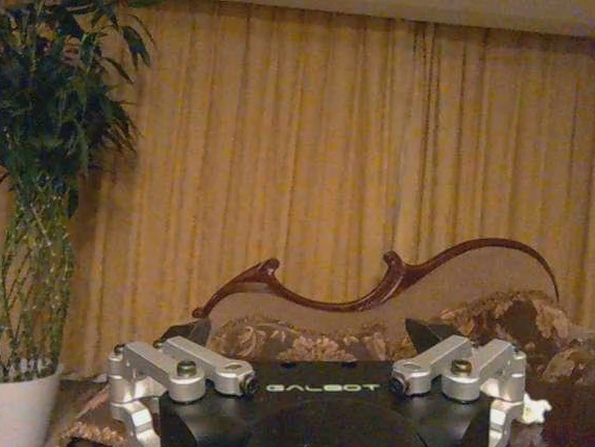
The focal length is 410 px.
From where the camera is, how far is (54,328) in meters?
1.763

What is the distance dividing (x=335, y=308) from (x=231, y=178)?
1001 millimetres

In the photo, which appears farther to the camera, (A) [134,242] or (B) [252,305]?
(A) [134,242]

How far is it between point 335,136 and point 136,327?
1.609 meters

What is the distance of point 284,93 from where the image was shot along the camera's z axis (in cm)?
240.2

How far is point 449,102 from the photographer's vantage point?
96.97 inches

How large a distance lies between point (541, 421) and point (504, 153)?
2231mm

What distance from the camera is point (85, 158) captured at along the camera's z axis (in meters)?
1.618

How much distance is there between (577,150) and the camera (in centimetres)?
249.1

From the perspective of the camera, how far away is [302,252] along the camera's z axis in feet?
7.897

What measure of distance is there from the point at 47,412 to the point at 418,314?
1.660 metres

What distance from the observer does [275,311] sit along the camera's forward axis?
70.70 inches

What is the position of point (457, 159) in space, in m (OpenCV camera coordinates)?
(0.948, -0.380, 2.453)

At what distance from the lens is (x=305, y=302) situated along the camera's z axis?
6.143 ft

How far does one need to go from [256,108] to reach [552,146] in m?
1.787

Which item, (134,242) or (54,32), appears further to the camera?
(134,242)

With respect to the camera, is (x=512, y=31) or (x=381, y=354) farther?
(x=512, y=31)

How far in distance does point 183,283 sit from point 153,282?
169 millimetres

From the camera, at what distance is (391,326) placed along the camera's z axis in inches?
70.22

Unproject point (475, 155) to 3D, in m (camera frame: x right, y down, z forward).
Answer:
(1.058, -0.407, 2.463)

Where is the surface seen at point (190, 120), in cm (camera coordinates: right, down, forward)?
(-62.2, -59.6, 237.2)
